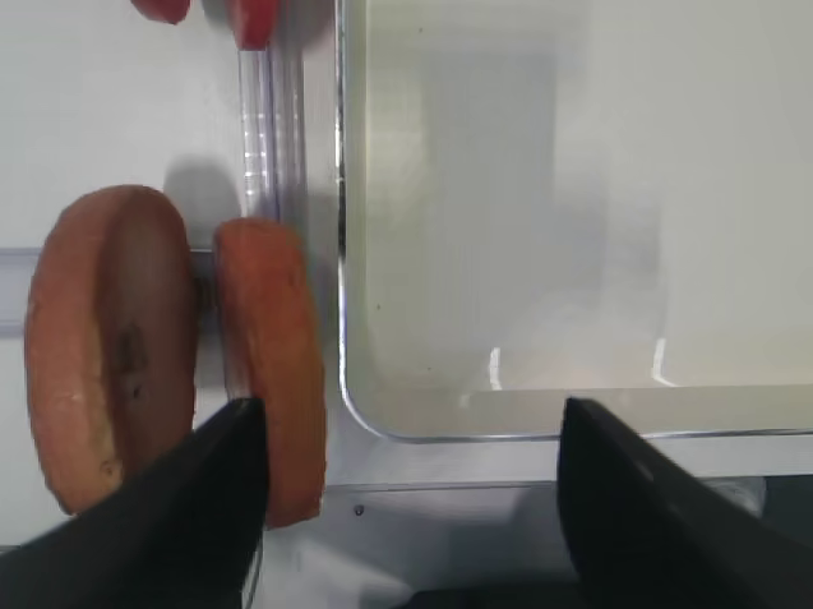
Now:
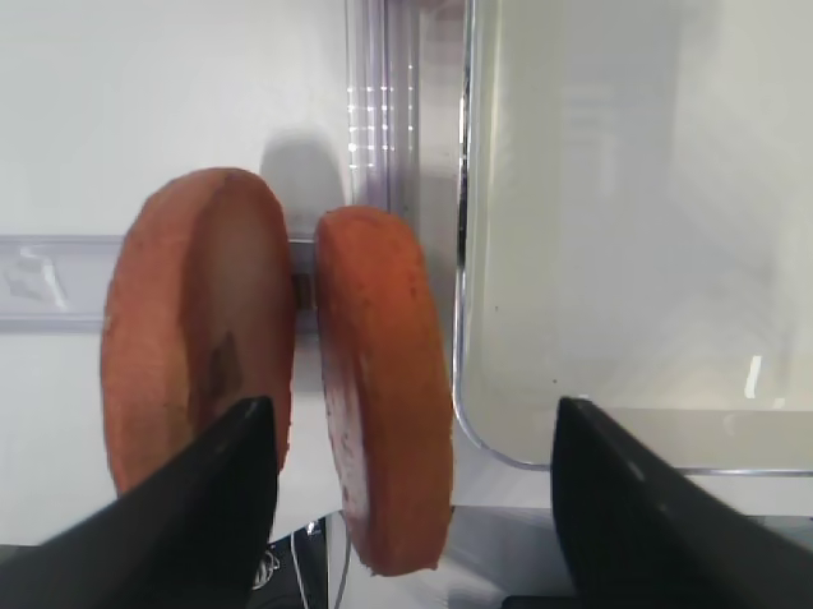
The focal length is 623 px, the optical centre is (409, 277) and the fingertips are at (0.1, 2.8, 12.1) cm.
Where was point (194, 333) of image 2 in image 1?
[106, 318]
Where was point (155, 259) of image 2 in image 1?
[72, 257]
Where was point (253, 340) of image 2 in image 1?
[158, 329]
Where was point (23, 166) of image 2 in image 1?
out of view
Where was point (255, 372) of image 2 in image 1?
[159, 356]
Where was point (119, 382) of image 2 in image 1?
[42, 356]
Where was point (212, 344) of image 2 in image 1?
[121, 327]
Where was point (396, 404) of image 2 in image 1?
[280, 368]
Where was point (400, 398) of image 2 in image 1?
[283, 364]
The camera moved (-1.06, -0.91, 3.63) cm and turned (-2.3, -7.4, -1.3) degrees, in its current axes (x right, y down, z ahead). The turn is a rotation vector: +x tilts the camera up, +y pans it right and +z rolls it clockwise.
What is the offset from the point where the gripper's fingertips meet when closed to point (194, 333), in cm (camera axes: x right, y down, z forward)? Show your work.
Same point in image 1: (106, 318)
Lens distortion: small
Corrected for the turn = (106, 318) rotated by (2.3, 7.4, 1.3) degrees = (200, 286)
Parallax in y = 286 - 333 = -47 px
Pixels from centre = 286 - 277 = 9 px
Depth = (focal length × move down - pixels from centre × move ahead) / parallax = (623 × (-0.91) - 9 × 3.63) / (-47) = (-566.93 - 32.67) / (-47) = -599.6 / (-47) = 12.8 cm
Right of the camera = (x - centre x) × depth / focal length = (194 - 409) × 12.8 / 623 = -4.4 cm
Down from the camera = (y - centre y) × depth / focal length = (333 - 277) × 12.8 / 623 = 1.2 cm
Offset = (right, down, depth) - fingertips = (-4.4, 1.2, 12.8) - (0.1, 2.8, 12.1) = (-4.5, -1.6, 0.7) cm
If I closed now, would that point be between the fingertips? maybe
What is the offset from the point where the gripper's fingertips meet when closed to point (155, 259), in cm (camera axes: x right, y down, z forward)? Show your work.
Same point in image 1: (72, 257)
Lens distortion: small
Corrected for the turn = (72, 257) rotated by (2.3, 7.4, 1.3) degrees = (170, 227)
Parallax in y = 227 - 259 = -32 px
Pixels from centre = 227 - 277 = -50 px
Depth = (focal length × move down - pixels from centre × move ahead) / parallax = (623 × (-0.91) - (-50) × 3.63) / (-32) = (-566.93 - (-181.5)) / (-32) = -385.43 / (-32) = 12.0 cm
Right of the camera = (x - centre x) × depth / focal length = (155 - 409) × 12.0 / 623 = -4.9 cm
Down from the camera = (y - centre y) × depth / focal length = (259 - 277) × 12.0 / 623 = -0.3 cm
Offset = (right, down, depth) - fingertips = (-4.9, -0.3, 12.0) - (0.1, 2.8, 12.1) = (-5.0, -3.1, -0.1) cm
If I closed now, would that point be between the fingertips? no
